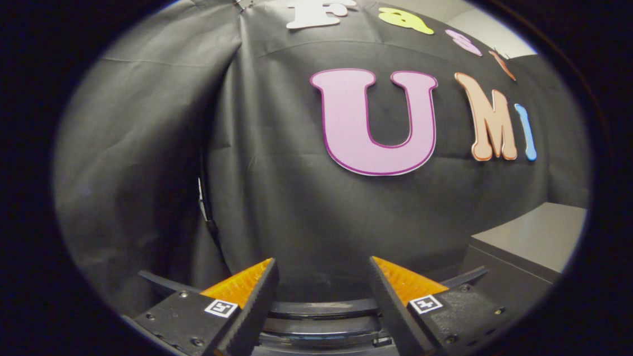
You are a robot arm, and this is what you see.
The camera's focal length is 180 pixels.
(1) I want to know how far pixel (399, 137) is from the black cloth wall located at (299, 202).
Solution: 28.1 centimetres
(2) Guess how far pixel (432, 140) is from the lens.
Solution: 36.2 centimetres
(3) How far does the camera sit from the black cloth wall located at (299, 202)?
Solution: 40.3 centimetres
